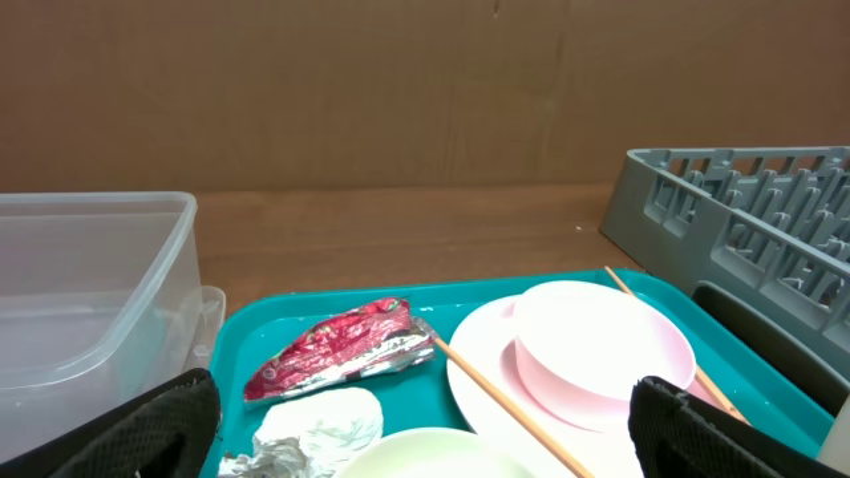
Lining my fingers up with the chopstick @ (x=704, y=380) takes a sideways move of 8 inches right.
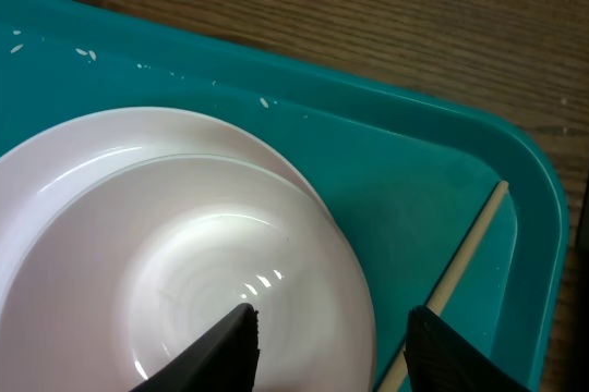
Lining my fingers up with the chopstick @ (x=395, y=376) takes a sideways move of 1 inch right.
